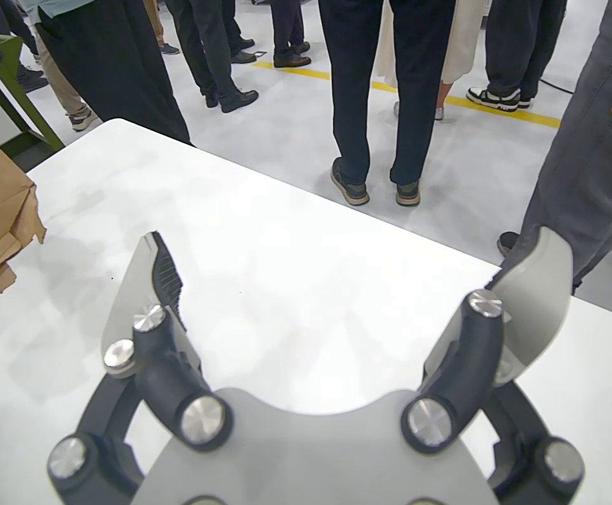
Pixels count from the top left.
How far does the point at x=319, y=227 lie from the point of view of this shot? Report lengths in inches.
16 inches

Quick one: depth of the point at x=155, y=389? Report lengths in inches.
3 inches

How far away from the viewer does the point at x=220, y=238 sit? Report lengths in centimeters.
42 centimeters

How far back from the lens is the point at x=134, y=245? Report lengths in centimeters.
44 centimeters

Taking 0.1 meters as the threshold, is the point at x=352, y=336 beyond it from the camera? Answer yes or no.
yes

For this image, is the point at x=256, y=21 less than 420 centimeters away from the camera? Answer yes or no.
yes

